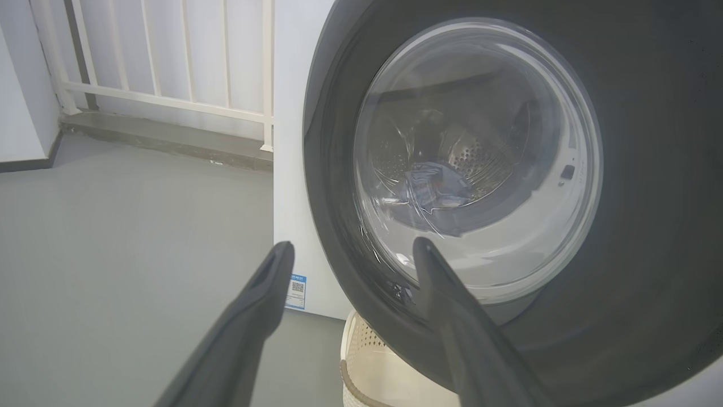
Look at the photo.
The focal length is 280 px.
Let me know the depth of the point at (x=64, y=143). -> 52.1 inches.
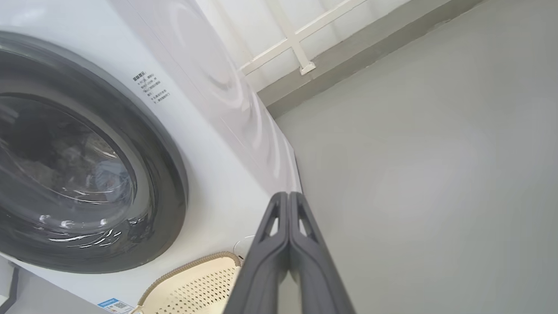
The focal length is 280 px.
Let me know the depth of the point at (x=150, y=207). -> 19.6 inches.
